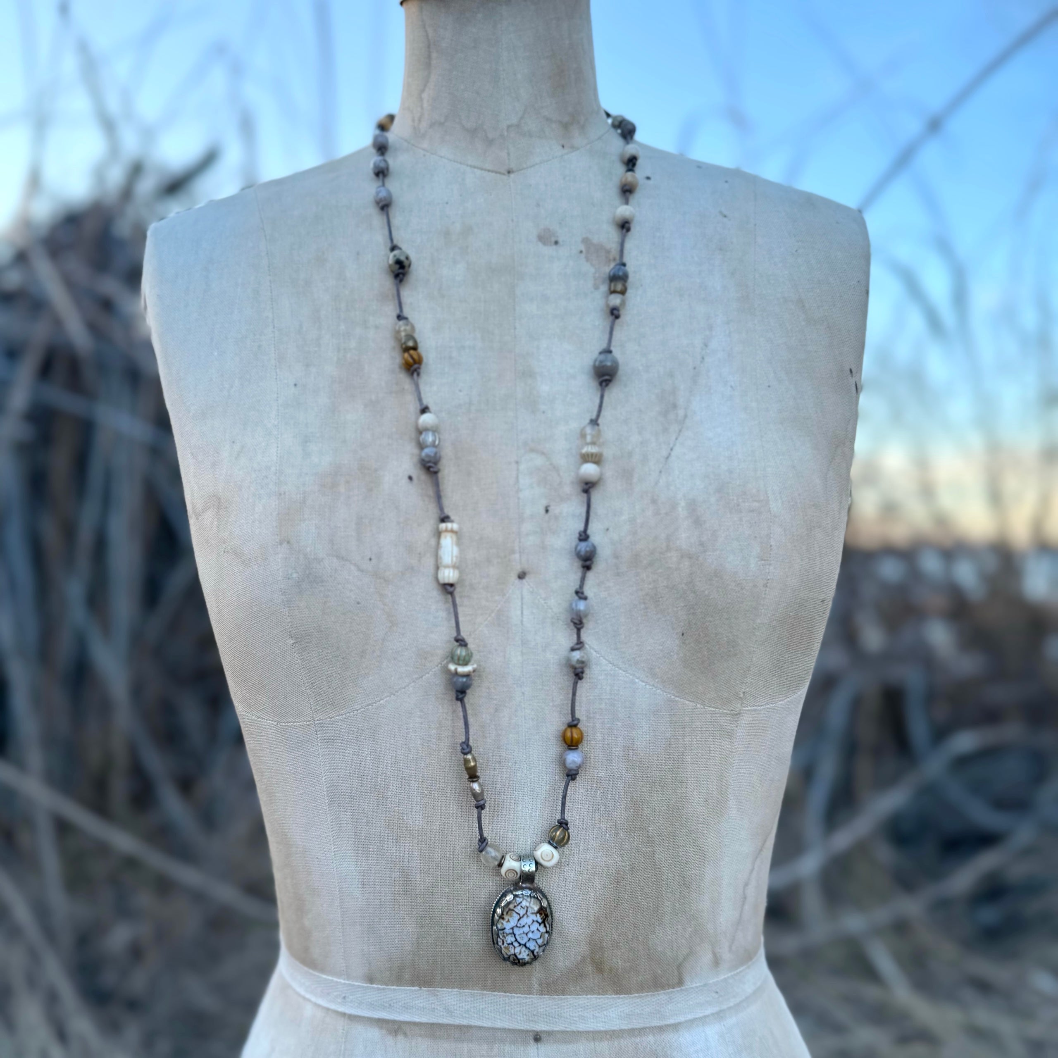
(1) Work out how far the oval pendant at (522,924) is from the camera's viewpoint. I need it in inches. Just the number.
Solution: 34.9
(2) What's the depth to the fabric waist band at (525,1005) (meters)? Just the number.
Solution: 0.888
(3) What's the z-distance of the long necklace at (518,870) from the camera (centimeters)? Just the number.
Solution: 89.6
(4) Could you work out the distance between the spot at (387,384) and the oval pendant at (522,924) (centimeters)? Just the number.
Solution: 29.1
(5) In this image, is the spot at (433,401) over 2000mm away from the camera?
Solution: nope
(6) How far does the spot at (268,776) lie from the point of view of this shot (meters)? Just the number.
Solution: 0.933
